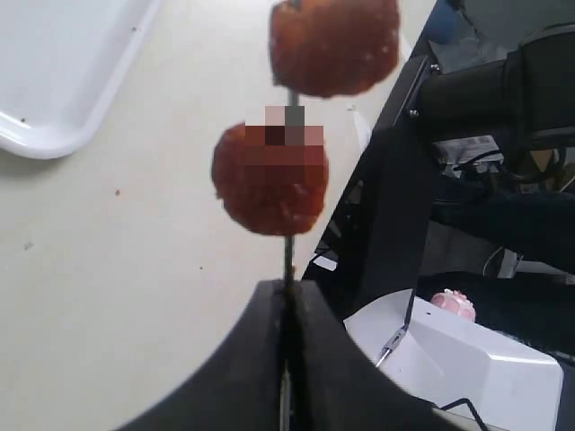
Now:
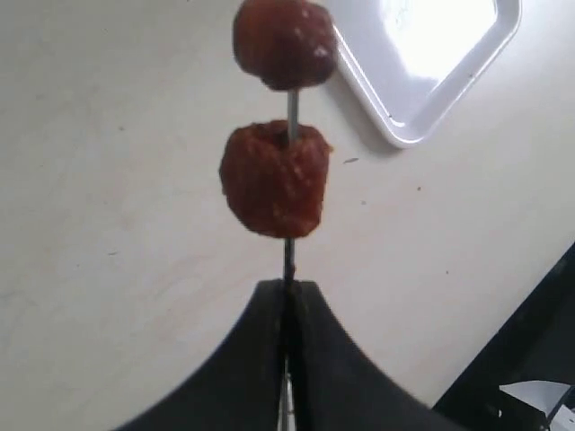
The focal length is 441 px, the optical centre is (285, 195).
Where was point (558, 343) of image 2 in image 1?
[384, 259]
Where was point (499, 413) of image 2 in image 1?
hidden
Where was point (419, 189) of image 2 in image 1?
[116, 193]
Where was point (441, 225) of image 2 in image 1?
[171, 221]
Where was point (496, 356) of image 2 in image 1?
[336, 291]
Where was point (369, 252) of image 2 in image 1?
[66, 301]
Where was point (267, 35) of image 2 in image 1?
moved
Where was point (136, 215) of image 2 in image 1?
out of view
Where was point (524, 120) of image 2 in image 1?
[244, 59]
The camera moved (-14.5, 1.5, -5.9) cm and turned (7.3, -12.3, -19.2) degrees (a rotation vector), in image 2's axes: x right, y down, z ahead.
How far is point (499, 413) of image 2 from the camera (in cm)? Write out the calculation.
Match in image 1: hidden, so can't triangulate
Depth by eye ≈ 41.4 cm
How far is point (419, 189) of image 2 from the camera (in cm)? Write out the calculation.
Match in image 1: (116, 193)
Lens distortion: small
With the camera's turn undone = (116, 193) rotated by (-7.3, 12.3, 19.2) degrees = (216, 210)
Parallax in x = 216 − 419 = -203 px
Pixels from centre = 216 − 285 = -69 px
Depth = (focal length × move right − pixels from centre × move ahead) ÷ parallax = (441 × (-14.5) − (-69) × (-5.9)) ÷ (-203) = (-6394.5 − 407.1) ÷ (-203) = -6801.6 ÷ (-203) = 33.5 cm
